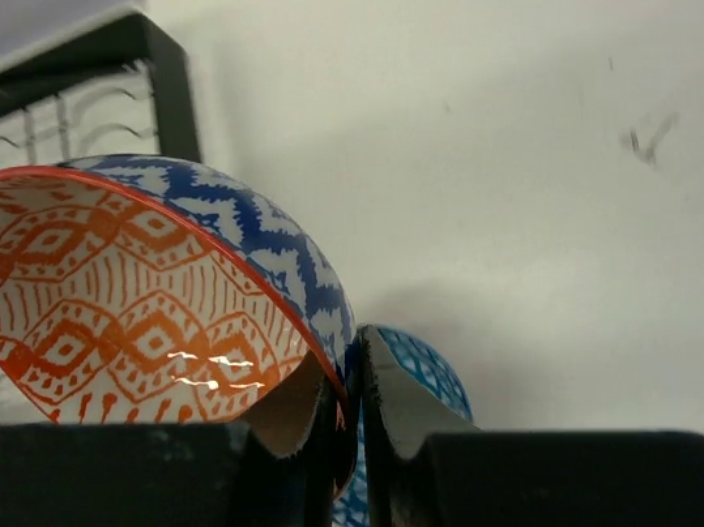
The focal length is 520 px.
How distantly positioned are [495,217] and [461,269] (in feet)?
0.135

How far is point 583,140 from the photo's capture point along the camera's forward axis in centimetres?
33.0

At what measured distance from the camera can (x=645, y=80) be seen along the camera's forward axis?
32.3 cm

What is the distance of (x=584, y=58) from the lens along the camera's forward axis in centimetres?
33.6

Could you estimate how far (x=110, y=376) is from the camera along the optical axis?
0.528ft

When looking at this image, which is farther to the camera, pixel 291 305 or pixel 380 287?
pixel 380 287

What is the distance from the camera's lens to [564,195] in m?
0.329

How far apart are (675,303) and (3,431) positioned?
1.131 feet

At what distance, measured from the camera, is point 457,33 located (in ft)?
1.195

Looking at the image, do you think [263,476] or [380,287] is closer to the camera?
[263,476]

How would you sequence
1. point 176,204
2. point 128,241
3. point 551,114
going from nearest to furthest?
point 176,204
point 128,241
point 551,114

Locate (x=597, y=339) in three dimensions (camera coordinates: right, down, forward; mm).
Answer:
(151, 47, 312)

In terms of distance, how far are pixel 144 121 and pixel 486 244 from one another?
290 millimetres

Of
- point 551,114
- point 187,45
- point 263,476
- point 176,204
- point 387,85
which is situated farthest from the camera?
point 187,45

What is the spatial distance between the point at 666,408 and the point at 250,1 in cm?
42.2

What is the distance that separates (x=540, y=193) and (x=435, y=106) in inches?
3.77

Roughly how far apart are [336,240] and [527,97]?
0.535 feet

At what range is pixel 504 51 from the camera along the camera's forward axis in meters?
0.352

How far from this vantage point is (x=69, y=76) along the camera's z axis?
1.399ft

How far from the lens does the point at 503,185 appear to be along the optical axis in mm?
341

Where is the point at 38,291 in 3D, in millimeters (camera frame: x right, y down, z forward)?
(-91, 8, 149)

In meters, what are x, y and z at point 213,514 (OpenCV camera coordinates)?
(-0.008, 0.015, 0.031)

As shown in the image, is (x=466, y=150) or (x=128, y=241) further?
(x=466, y=150)
